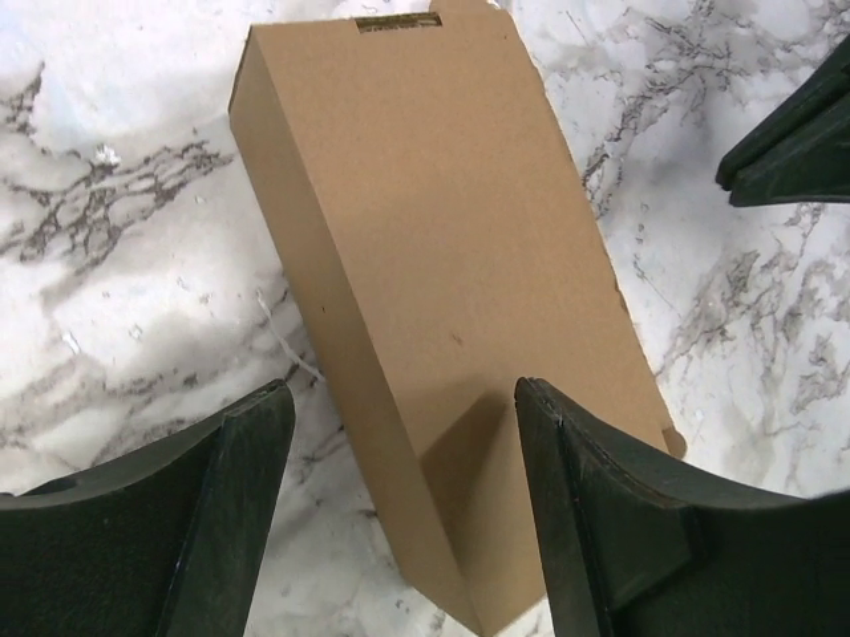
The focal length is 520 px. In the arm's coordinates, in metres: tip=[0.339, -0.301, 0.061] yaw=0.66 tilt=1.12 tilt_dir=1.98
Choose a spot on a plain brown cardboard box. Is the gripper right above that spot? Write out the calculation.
Plain brown cardboard box: at (415, 178)
Going straight down, the gripper lands at: (404, 390)
Error right in the picture ~ -0.001 m
Error up in the picture ~ 0.060 m
Picture right, in the arm's axes = (cos(yaw), sin(yaw)) = (cos(0.66), sin(0.66)) = (0.790, 0.613)
Picture up, in the arm's axes = (-sin(yaw), cos(yaw)) = (-0.613, 0.790)
Move = error right * picture right + error up * picture up = -0.001 * (0.790, 0.613) + 0.060 * (-0.613, 0.790) = (-0.038, 0.047) m
New position = tip + move = (0.339, -0.301) + (-0.038, 0.047) = (0.301, -0.254) m
Distance to move = sqrt((-0.038)**2 + 0.047**2) = 0.060 m
Lined up (within 0.02 m)? 0.060 >= 0.02, so no
